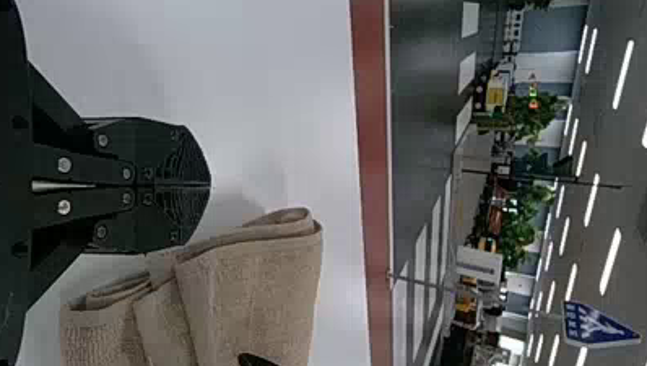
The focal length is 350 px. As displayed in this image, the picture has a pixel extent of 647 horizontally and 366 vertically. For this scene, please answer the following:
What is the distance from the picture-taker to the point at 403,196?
3906 mm

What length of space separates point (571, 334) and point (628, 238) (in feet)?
12.03

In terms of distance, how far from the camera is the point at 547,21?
1280.2 cm

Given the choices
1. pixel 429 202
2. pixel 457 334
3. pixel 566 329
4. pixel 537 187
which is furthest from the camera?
pixel 537 187

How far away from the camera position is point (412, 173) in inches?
160.77

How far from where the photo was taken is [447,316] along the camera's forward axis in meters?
8.16

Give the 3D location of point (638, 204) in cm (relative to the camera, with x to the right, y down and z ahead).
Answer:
(457.3, 30.7, 501.9)

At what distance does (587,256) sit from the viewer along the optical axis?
724.6cm

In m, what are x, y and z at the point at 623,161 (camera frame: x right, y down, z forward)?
(5.163, -0.365, 5.951)

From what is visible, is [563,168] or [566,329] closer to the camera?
[566,329]

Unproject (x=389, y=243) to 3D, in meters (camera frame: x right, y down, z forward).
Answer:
(0.675, 0.617, 3.605)

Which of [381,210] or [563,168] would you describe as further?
[563,168]

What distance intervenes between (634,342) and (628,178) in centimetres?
420.1

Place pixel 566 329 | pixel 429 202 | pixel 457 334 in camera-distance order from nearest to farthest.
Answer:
pixel 566 329 < pixel 429 202 < pixel 457 334

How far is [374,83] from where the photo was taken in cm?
273.7

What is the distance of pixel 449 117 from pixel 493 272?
3.52 m

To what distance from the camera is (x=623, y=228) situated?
545.7cm

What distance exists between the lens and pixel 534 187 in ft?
40.52

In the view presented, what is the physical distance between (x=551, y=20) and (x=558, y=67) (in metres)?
1.72

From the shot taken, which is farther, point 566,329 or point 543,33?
point 543,33

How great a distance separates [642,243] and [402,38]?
441.0 centimetres

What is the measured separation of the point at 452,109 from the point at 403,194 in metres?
2.82

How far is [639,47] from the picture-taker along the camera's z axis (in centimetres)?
601.9
